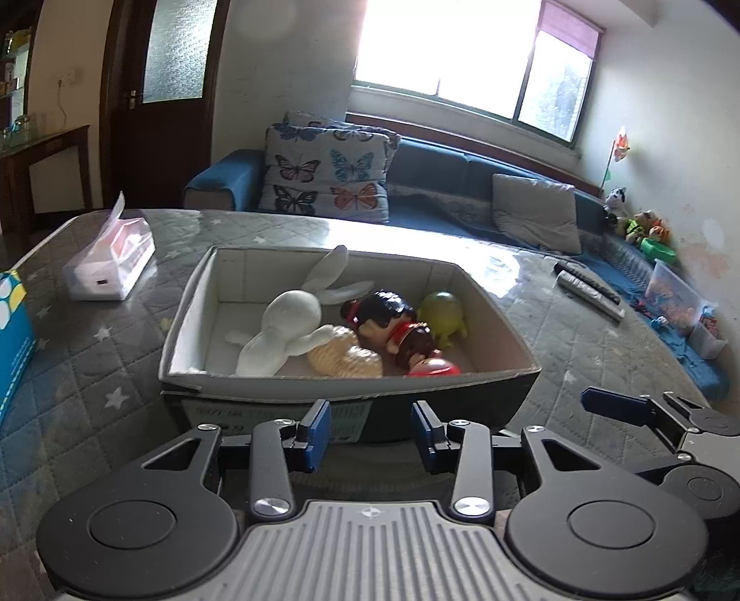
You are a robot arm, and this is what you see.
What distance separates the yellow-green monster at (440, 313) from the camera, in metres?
Roughly 0.355 metres.

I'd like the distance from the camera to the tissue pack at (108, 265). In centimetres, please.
Roughly 29.5 centimetres.

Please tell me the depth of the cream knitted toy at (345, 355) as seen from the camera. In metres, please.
Roughly 0.277 metres.

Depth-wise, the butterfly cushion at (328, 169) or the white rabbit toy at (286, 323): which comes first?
The white rabbit toy.

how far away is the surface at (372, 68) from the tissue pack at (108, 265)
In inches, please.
Roughly 102.4 inches.

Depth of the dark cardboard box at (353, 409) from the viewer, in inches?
Roughly 8.3 inches.

